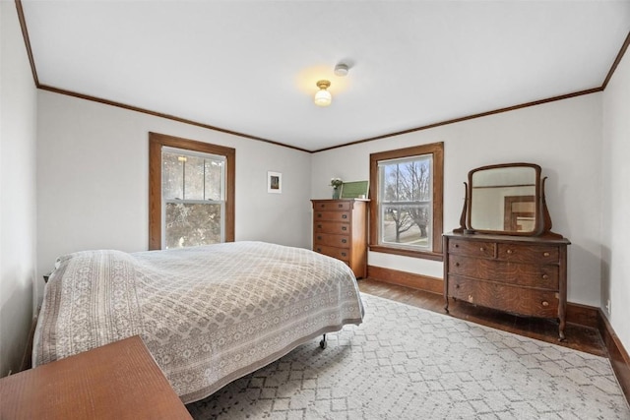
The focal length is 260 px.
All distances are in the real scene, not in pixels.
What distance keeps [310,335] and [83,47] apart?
2745 millimetres

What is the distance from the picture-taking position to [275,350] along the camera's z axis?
168 cm

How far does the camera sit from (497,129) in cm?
321

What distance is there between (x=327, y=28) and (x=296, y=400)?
95.4 inches

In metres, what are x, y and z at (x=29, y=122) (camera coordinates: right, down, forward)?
(-2.28, -0.70, 2.10)

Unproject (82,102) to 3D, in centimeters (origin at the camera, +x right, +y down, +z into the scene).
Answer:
(-248, -114, 281)

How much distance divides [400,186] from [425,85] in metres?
1.91

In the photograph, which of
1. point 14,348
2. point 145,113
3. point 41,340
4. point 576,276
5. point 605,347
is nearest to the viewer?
point 41,340

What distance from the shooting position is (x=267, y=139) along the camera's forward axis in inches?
178

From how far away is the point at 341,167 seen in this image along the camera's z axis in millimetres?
4918

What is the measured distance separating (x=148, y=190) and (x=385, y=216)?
346 centimetres

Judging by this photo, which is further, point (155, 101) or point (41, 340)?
point (155, 101)

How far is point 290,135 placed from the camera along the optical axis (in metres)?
4.29

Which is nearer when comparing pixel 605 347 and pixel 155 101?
pixel 605 347

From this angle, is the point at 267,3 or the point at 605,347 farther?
the point at 605,347

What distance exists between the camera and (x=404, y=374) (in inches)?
76.1

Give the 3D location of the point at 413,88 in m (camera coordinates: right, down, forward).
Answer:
(0.97, -1.20, 2.60)

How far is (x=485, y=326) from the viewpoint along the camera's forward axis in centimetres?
271

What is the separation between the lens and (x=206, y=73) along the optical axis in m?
2.34

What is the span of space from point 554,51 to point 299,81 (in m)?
2.01

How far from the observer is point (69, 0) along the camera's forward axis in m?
1.55

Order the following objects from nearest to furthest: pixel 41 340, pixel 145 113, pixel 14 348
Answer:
1. pixel 41 340
2. pixel 14 348
3. pixel 145 113

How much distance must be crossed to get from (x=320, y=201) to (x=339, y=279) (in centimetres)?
258
